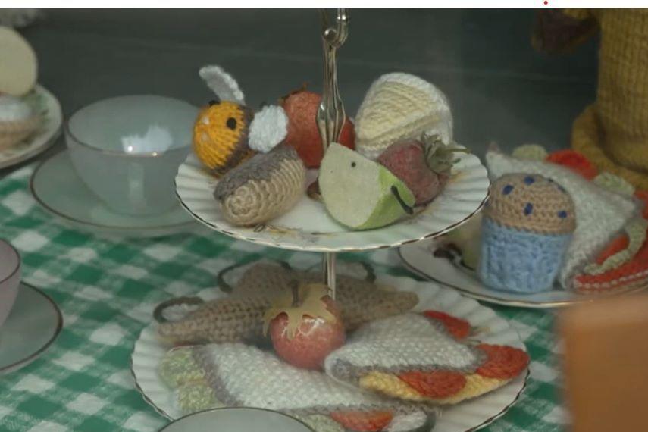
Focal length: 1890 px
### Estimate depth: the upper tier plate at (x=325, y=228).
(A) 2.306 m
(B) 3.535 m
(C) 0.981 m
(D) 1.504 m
(C)

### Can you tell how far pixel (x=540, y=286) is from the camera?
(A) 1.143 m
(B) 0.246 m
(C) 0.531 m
(A)

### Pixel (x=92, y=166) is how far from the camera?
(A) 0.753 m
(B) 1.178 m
(B)

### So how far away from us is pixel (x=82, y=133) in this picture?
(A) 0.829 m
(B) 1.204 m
(B)

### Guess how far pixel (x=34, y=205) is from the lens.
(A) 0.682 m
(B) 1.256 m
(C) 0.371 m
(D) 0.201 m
(B)

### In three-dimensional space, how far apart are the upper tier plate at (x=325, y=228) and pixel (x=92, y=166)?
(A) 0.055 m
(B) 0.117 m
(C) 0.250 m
(C)

